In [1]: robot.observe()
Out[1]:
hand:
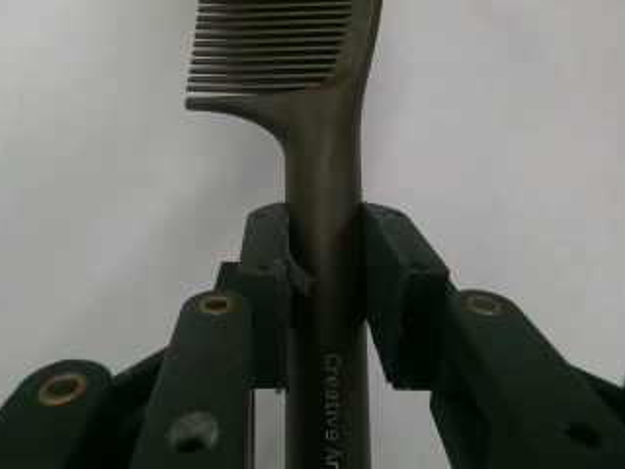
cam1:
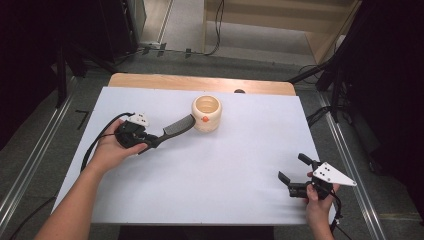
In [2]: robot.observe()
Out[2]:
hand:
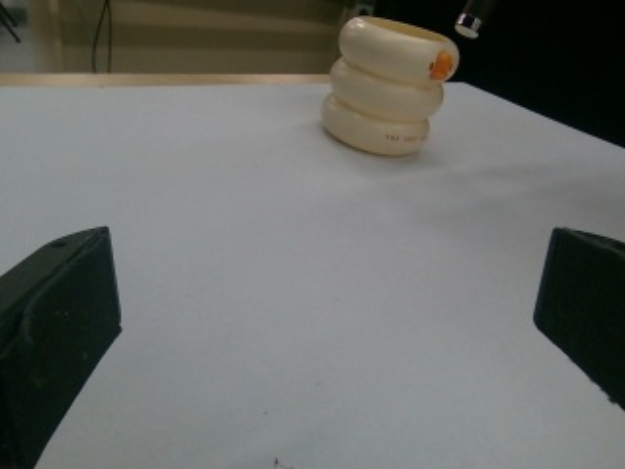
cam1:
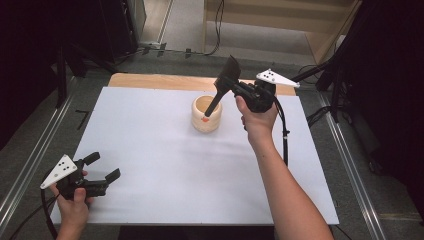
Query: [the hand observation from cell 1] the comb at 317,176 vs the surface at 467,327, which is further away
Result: The comb at 317,176, by depth.
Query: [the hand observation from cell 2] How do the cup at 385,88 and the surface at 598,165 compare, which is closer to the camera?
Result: The cup at 385,88 is nearer.
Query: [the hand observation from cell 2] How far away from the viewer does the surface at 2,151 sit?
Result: It's about 24.8 centimetres away.
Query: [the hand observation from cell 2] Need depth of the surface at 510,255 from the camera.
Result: About 28.9 centimetres.
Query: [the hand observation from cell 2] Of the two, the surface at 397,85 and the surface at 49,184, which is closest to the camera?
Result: the surface at 49,184
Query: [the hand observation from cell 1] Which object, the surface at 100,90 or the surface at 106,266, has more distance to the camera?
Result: The surface at 100,90.
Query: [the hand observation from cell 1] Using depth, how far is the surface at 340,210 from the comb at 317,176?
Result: Around 0.9 centimetres, point to point.
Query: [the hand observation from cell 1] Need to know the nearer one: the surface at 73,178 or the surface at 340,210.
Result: It's the surface at 340,210.
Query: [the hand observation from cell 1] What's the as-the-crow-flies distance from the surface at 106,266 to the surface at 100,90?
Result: Roughly 7.4 centimetres in a straight line.
